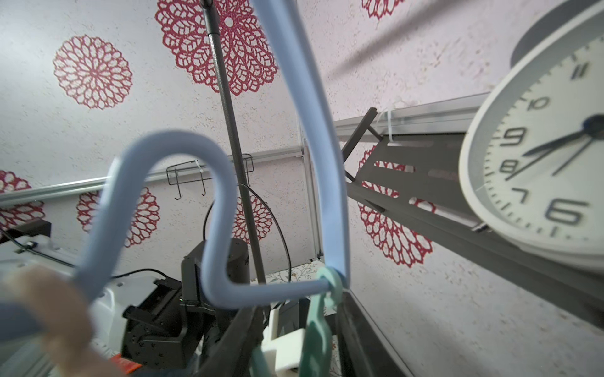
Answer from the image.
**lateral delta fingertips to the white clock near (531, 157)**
Right by 111mm

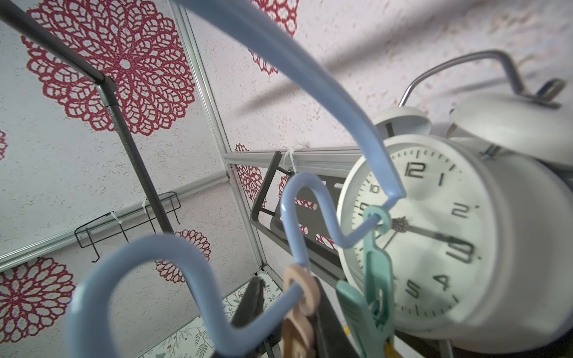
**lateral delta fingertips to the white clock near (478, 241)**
Right by 82mm

